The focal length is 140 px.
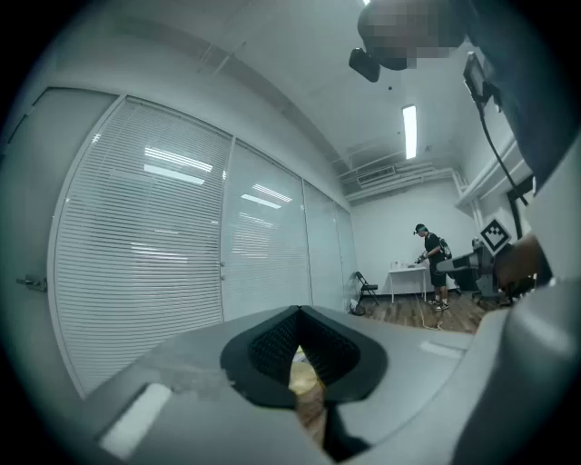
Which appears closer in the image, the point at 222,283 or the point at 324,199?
the point at 222,283

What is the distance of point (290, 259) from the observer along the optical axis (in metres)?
1.59

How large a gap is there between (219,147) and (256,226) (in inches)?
32.64

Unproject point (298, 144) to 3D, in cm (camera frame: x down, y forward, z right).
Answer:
(-155.2, 218.7, 11.1)

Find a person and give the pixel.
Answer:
(434,268)

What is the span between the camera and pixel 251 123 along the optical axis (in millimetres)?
1386

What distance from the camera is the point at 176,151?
75.8cm

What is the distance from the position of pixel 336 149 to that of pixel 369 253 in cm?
271.9

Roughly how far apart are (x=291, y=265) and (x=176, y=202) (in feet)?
4.24

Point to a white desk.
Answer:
(402, 270)

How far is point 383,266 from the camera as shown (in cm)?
313.1

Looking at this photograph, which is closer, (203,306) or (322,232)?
(203,306)

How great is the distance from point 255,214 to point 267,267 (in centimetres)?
52.8

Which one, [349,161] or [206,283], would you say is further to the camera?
[349,161]

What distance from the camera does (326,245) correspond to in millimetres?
2405

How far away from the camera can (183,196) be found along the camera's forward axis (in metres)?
0.80

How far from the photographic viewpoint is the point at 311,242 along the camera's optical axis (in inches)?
80.31

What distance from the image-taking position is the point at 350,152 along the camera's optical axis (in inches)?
105.44

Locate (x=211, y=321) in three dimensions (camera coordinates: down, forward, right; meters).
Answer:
(0.642, 0.795, -0.571)
